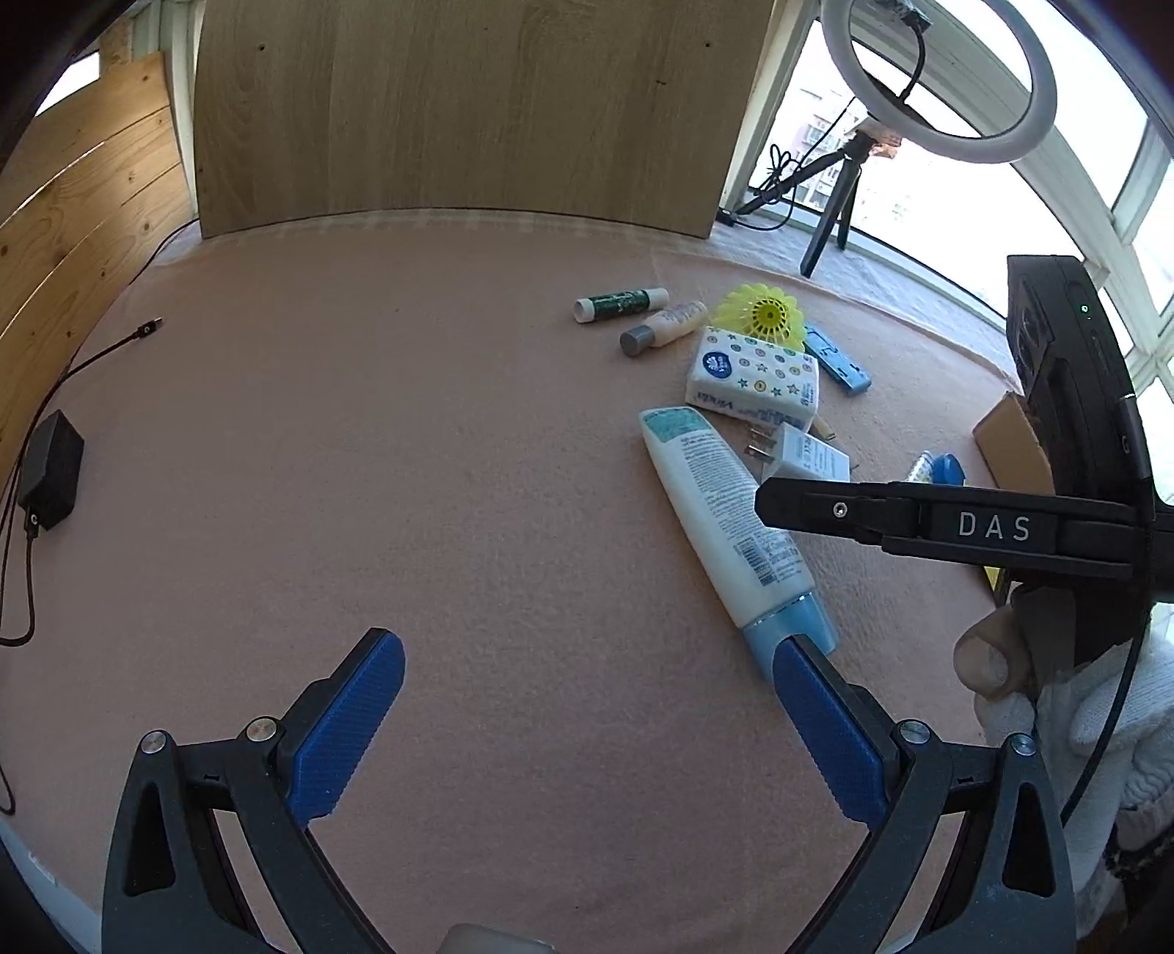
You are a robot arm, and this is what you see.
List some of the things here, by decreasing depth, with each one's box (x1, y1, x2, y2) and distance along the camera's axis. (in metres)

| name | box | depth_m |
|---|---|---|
| black tripod | [733, 131, 878, 277] | 0.355 |
| green glue stick | [572, 288, 669, 324] | 0.266 |
| clear bottle with gray cap | [620, 301, 708, 357] | 0.263 |
| yellow spiky ball | [712, 283, 806, 352] | 0.259 |
| white tissue pack | [686, 327, 818, 432] | 0.233 |
| white tube with blue cap | [640, 407, 838, 681] | 0.176 |

